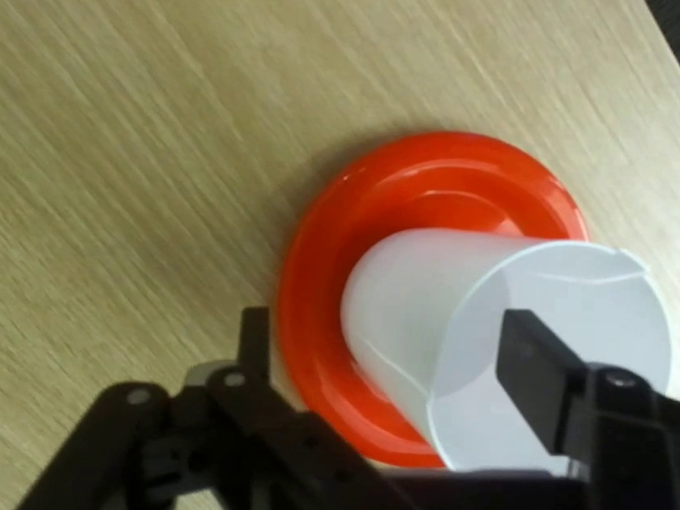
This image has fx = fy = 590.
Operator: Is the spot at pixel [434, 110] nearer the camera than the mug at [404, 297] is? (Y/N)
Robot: N
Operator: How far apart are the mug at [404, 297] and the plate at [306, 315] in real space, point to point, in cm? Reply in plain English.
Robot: Just about 5.5 centimetres.
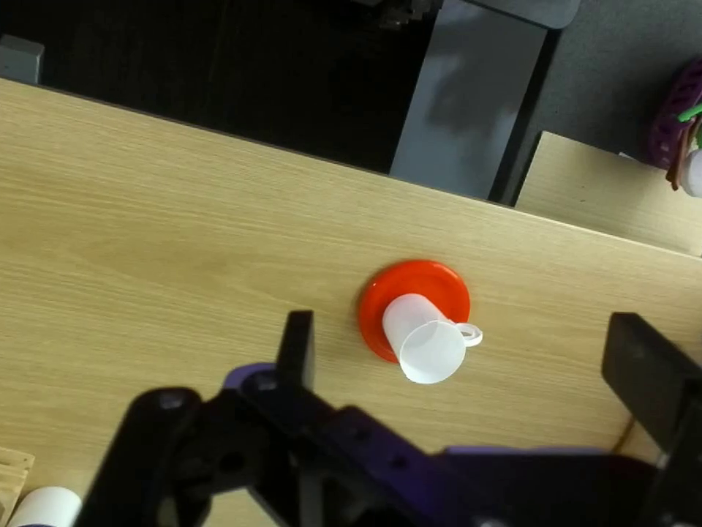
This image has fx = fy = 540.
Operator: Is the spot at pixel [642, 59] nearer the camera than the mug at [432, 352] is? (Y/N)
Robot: N
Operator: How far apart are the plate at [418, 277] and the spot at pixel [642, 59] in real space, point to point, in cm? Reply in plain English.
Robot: Just about 45.6 centimetres.
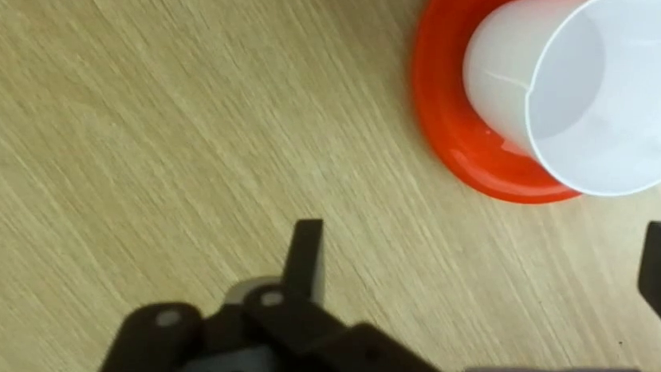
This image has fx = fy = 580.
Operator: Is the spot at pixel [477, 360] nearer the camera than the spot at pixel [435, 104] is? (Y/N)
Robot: N
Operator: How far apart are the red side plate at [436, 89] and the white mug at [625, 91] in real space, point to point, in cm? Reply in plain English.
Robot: Just about 8.1 centimetres.
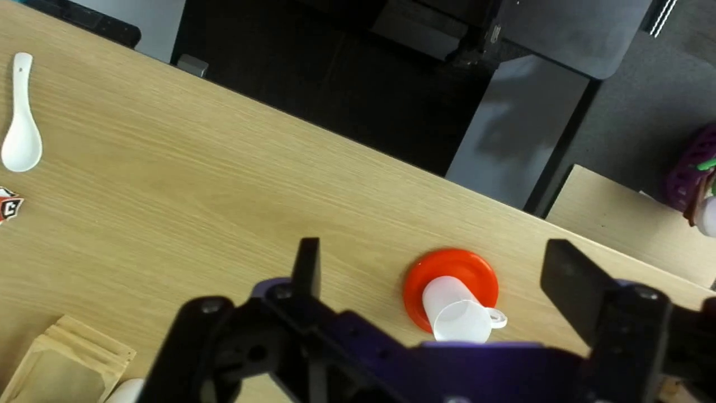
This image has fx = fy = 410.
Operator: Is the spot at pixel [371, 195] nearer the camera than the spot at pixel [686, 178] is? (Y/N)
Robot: Y
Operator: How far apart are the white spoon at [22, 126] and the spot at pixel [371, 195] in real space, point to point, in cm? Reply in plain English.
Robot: Just about 43.5 centimetres.
